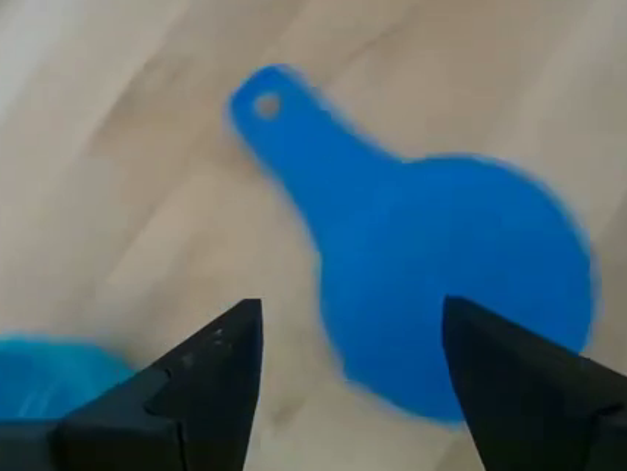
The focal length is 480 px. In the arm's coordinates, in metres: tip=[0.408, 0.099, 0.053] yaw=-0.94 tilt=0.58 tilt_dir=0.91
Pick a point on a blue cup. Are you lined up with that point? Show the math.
Blue cup: at (5, 379)
Going straight down, the gripper lands at: (371, 328)
Gap right in the picture ≈ -0.118 m
Gap up in the picture ≈ -0.016 m
Picture right, in the arm's axes = (cos(yaw), sin(yaw)) = (cos(-0.94), sin(-0.94)) = (0.590, -0.808)
Picture up, in the arm's axes = (-sin(yaw), cos(yaw)) = (0.808, 0.590)
Move = gap right · picture right + gap up · picture up = -0.118 · (0.590, -0.808) + (-0.016) · (0.808, 0.590) = (-0.083, 0.086) m
Goal = tip + move = (0.408, 0.099) + (-0.083, 0.086) = (0.325, 0.185) m
Length of the move = √((-0.083)² + 0.086²) = 0.120 m
Lined up (within 0.02 m)? 0.120 ≥ 0.02, so no
